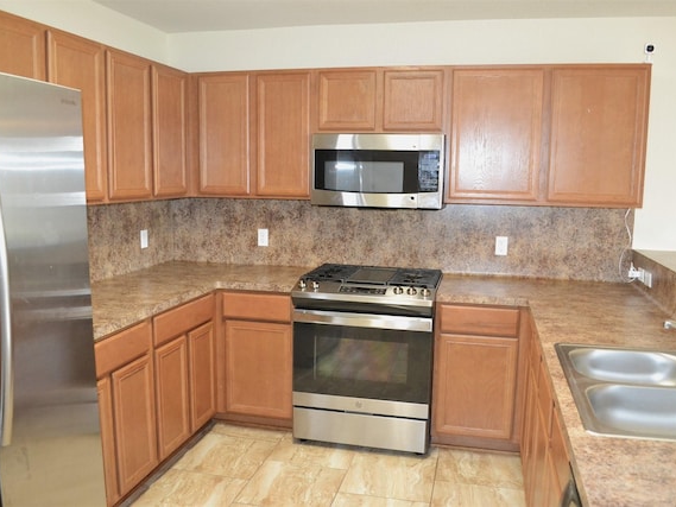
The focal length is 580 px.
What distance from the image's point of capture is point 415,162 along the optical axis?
3.15 m

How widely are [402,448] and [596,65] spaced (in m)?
2.24

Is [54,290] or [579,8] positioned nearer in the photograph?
[54,290]

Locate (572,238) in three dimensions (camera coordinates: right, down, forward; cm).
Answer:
(138, -9, 341)

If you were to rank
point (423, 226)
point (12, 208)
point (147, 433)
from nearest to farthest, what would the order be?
point (12, 208), point (147, 433), point (423, 226)

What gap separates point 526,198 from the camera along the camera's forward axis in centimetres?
315

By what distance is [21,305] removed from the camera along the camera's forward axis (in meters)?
1.77

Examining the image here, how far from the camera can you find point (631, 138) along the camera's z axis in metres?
3.00

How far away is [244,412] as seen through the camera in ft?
11.1

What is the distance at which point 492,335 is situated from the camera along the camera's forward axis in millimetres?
3001

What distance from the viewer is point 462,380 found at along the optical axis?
121 inches

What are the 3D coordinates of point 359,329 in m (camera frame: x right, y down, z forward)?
(0.11, 0.40, 3.08)

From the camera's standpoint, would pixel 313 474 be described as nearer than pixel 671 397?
No

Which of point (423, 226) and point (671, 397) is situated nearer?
point (671, 397)

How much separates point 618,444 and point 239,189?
2640 millimetres

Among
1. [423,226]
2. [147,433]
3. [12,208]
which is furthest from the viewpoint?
[423,226]

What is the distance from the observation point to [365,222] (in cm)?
368

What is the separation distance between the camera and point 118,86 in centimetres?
284

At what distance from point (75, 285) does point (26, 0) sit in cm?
160

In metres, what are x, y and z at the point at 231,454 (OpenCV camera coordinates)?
(-0.57, 1.08, 3.14)

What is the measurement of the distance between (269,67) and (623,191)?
7.28 feet

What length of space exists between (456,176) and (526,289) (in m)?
0.73

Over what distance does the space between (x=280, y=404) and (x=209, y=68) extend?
218cm
